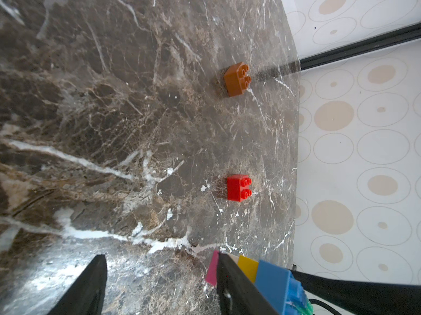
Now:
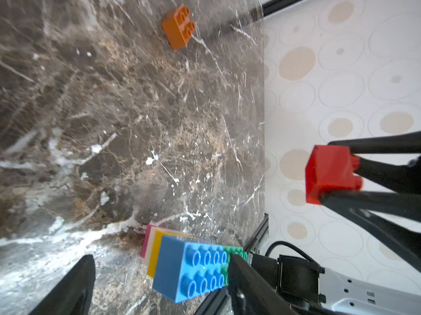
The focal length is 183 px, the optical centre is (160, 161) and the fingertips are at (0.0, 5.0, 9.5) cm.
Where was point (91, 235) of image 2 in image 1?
[157, 245]
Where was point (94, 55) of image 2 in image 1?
[178, 98]
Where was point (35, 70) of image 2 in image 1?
[144, 106]
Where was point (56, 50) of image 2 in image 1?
[157, 93]
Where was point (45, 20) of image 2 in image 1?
[155, 72]
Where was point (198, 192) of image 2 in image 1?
[236, 226]
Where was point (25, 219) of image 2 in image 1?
[121, 219]
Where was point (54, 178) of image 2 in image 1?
[142, 190]
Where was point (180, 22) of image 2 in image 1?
[241, 77]
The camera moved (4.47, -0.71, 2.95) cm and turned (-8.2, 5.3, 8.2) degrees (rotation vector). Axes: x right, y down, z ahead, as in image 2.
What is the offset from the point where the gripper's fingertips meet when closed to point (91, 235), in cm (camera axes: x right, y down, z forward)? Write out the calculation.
In image 1: (157, 245)
Lens distortion: small
Corrected for the turn = (157, 245) rotated by (8.2, -5.3, -8.2) degrees = (150, 216)
Parallax in x = 150 - 91 = 59 px
Pixels from centre = 150 - 160 = -10 px
Depth = (focal length × move right - pixels from centre × move ahead) / parallax = (183 × 4.47 - (-10) × 2.95) / 59 = (818.01 - (-29.5)) / 59 = 847.51 / 59 = 14.4 cm
Right of the camera ≈ -5.4 cm
Down from the camera ≈ 5.5 cm
Offset = (right, down, depth) - fingertips = (-5.4, 5.5, 14.4) - (0.0, 5.0, 9.5) = (-5.4, 0.5, 4.9) cm
Between the fingers? no
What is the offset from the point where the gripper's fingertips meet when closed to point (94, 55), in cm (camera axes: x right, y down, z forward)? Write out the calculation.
In image 1: (178, 98)
Lens distortion: small
Corrected for the turn = (178, 98) rotated by (8.2, -5.3, -8.2) degrees = (150, 66)
Parallax in x = 150 - 94 = 56 px
Pixels from centre = 150 - 160 = -10 px
Depth = (focal length × move right - pixels from centre × move ahead) / parallax = (183 × 4.47 - (-10) × 2.95) / 56 = (818.01 - (-29.5)) / 56 = 847.51 / 56 = 15.1 cm
Right of the camera ≈ -5.4 cm
Down from the camera ≈ -8.2 cm
Offset = (right, down, depth) - fingertips = (-5.4, -8.2, 15.1) - (0.0, 5.0, 9.5) = (-5.4, -13.2, 5.6) cm
Between the fingers? no
